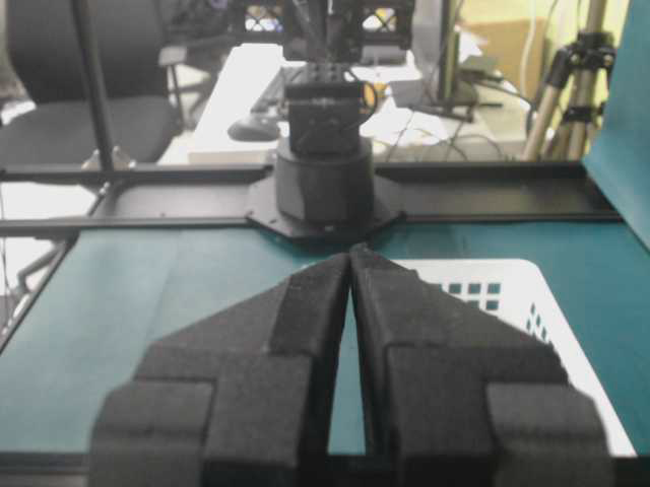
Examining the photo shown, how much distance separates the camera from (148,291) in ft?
2.235

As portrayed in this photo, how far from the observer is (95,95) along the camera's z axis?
92.3cm

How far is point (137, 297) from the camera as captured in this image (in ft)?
2.198

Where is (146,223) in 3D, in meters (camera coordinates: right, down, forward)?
(-0.212, -0.036, 0.802)

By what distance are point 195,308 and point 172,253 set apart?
0.116 meters

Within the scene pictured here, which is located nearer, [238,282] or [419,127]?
[238,282]

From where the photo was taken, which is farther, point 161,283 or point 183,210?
point 183,210

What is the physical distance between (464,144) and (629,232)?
0.534m

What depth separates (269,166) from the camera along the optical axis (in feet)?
3.081

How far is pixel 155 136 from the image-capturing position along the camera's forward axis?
166.8cm

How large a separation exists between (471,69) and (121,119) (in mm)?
916

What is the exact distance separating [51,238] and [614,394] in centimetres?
63.9

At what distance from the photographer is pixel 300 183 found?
30.15 inches

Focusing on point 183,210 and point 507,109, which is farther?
point 507,109

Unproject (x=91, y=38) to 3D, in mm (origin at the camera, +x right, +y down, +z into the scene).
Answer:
(-309, -290, 889)

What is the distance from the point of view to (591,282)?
70.4 cm

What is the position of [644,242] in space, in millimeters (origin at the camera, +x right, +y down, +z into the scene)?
(376, -12, 767)

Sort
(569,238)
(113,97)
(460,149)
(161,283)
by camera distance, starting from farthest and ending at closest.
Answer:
(113,97) → (460,149) → (569,238) → (161,283)

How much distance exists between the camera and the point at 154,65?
1.888 metres

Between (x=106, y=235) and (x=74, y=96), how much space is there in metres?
1.301

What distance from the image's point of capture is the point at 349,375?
22.14 inches

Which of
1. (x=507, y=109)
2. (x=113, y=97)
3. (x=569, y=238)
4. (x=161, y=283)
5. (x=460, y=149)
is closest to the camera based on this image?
(x=161, y=283)

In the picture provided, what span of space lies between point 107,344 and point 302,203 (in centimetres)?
28.3
